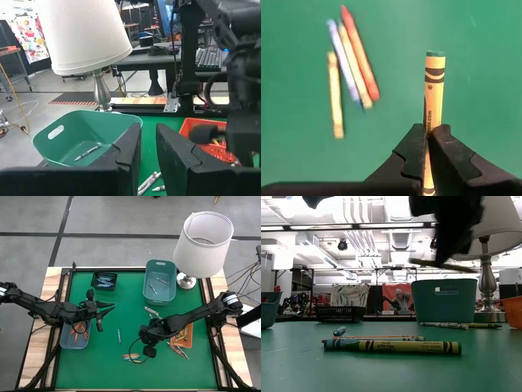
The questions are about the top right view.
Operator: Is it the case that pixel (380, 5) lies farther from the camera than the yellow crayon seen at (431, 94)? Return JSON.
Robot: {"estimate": true}
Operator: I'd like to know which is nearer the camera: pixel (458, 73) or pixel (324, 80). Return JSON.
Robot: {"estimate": "pixel (458, 73)"}
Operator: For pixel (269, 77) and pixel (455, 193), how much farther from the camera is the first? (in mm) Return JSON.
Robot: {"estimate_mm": 178}
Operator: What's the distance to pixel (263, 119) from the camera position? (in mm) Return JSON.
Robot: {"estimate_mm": 247}
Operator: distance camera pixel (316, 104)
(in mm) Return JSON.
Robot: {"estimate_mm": 230}
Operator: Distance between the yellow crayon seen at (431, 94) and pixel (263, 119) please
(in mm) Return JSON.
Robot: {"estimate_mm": 216}
